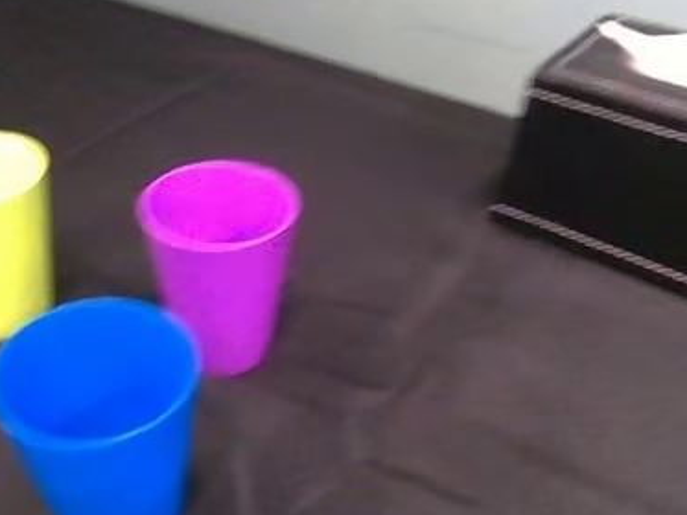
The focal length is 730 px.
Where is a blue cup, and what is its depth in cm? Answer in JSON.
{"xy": [89, 390], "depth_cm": 26.7}
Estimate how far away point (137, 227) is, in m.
0.426
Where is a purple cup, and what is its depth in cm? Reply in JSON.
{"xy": [216, 219], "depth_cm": 33.6}
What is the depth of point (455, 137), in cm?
52.6
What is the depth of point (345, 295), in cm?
38.7
